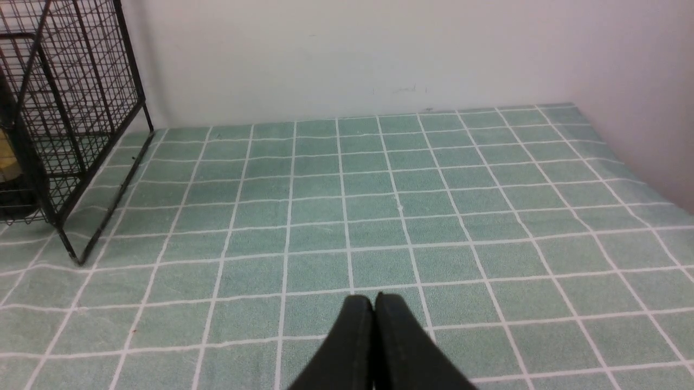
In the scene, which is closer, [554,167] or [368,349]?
[368,349]

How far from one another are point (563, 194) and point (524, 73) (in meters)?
0.192

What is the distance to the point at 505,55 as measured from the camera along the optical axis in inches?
21.60

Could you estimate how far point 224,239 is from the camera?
400 millimetres

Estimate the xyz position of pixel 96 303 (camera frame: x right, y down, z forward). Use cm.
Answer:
(-18.4, 7.0, 34.8)

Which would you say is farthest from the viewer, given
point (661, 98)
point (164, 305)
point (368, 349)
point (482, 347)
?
point (661, 98)

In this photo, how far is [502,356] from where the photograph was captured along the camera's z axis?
29.7 cm

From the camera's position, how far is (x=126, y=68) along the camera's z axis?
0.512 m

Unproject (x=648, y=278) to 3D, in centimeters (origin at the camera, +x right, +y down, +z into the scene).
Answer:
(20.3, 5.2, 34.5)

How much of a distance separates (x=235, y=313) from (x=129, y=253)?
11.7 centimetres

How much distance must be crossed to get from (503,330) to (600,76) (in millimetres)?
393

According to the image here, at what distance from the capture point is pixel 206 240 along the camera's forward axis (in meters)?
0.401

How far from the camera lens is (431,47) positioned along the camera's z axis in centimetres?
53.8

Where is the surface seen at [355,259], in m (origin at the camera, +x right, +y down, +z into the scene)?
(-0.002, 0.042, 0.372)

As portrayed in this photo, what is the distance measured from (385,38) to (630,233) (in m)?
0.307

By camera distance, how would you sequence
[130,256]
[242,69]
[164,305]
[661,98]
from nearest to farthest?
1. [164,305]
2. [130,256]
3. [242,69]
4. [661,98]

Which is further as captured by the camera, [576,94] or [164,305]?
[576,94]

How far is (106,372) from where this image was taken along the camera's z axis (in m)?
0.300

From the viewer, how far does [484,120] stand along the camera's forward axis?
0.556m

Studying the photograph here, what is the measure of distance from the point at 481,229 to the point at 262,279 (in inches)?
6.97

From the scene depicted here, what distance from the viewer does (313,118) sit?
1.894 ft

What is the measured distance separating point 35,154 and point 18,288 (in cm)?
10.1

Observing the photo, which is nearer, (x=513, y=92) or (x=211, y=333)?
(x=211, y=333)
